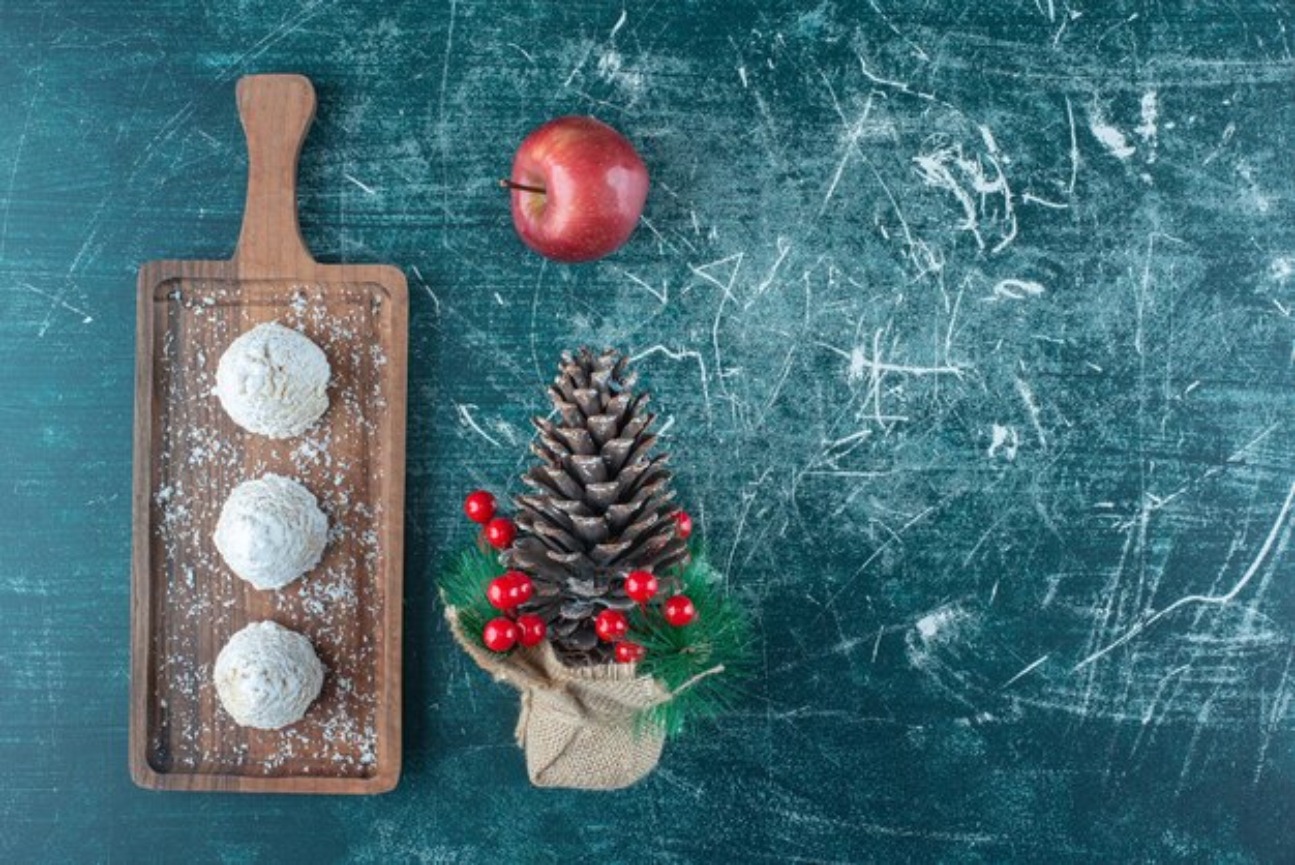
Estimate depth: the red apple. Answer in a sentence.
It's roughly 81.2 cm from the lens.
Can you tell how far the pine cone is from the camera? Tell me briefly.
Depth: 75.5 cm.
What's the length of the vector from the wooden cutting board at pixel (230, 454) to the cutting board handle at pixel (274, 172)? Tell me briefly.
Somewhere around 15.0 cm.
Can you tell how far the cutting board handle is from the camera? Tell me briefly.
Roughly 85.6 cm.
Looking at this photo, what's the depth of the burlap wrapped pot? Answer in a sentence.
That's 77.5 cm.
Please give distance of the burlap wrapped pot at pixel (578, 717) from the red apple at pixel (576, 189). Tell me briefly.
Roughly 25.9 cm in a straight line.
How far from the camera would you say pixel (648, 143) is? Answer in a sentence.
It's about 86.3 cm away.
